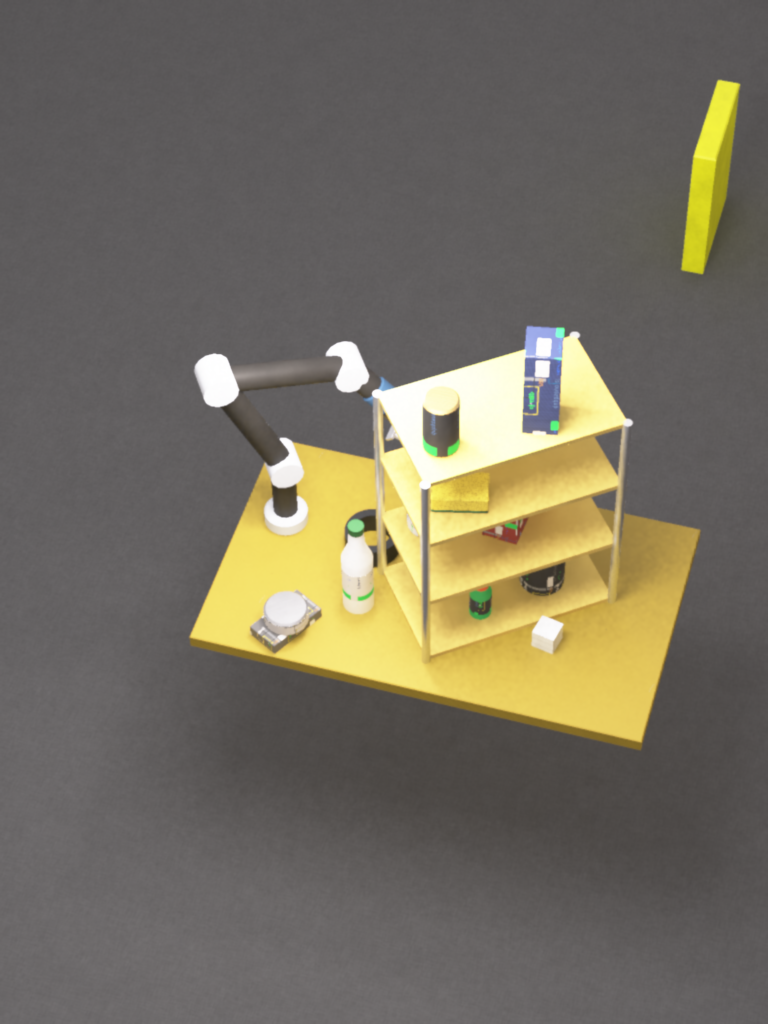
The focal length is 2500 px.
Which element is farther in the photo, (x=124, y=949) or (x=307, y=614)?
(x=124, y=949)

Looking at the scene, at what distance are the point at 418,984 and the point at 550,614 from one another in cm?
82.8

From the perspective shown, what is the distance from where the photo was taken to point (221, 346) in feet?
20.17

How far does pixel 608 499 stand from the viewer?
581.7cm

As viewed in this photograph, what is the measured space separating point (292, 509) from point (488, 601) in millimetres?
444

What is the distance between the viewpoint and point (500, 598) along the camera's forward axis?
480.2 centimetres

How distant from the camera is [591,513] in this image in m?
4.72

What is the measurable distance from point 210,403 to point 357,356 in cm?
33.5

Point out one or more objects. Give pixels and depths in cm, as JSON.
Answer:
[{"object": "bottle", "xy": [357, 571], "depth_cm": 469.5}, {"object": "can", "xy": [286, 613], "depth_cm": 472.3}]

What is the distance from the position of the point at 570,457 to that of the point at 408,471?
0.30 m

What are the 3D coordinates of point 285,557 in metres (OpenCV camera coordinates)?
(-0.193, 0.089, 4.888)

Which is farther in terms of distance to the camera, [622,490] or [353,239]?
[353,239]

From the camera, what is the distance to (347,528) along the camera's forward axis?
4870 mm

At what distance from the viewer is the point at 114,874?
519.1 cm

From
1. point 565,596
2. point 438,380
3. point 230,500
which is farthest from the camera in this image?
point 230,500

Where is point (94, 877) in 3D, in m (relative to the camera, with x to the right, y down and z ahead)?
(-0.601, 0.758, 5.187)

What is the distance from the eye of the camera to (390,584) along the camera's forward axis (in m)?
4.83

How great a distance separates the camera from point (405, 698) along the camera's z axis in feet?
17.93
